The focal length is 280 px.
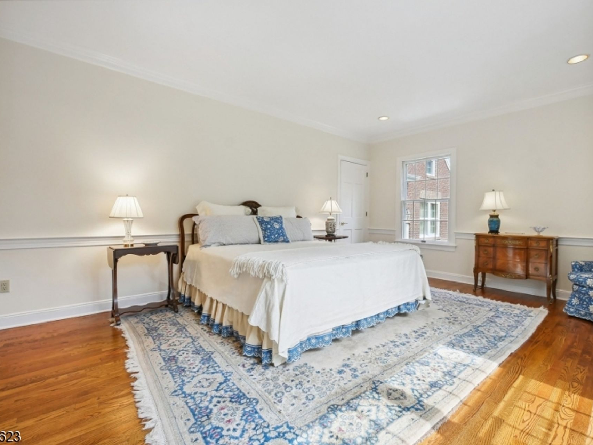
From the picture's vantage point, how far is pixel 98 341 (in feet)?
7.72

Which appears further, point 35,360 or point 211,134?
point 211,134

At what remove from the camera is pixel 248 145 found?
4.11 m

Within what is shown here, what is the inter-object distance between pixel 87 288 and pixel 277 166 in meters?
2.86

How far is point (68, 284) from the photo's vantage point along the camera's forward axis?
2862 mm

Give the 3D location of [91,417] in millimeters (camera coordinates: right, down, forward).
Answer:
(-1046, 993, 1461)

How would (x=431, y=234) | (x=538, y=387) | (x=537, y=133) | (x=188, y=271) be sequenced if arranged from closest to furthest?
1. (x=538, y=387)
2. (x=188, y=271)
3. (x=537, y=133)
4. (x=431, y=234)

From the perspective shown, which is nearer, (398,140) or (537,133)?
(537,133)

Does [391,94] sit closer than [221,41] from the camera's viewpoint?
No

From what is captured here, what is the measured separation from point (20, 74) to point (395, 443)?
13.2 feet

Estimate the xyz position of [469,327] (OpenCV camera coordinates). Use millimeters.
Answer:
(1636, 987, 2678)

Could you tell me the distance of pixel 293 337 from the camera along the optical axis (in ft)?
6.52

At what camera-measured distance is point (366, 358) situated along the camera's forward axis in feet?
6.85

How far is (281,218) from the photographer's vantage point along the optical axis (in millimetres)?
3617

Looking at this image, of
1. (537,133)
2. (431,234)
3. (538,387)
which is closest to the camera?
(538,387)

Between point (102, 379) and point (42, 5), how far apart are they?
111 inches

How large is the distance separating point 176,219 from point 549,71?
4557 millimetres

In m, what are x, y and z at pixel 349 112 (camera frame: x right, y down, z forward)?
(0.82, -1.71, 4.42)

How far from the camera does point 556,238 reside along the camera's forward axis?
3.60 meters

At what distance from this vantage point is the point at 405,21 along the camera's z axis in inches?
92.1

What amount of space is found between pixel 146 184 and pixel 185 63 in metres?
1.39

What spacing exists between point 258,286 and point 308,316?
17.1 inches

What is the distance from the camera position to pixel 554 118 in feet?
12.1
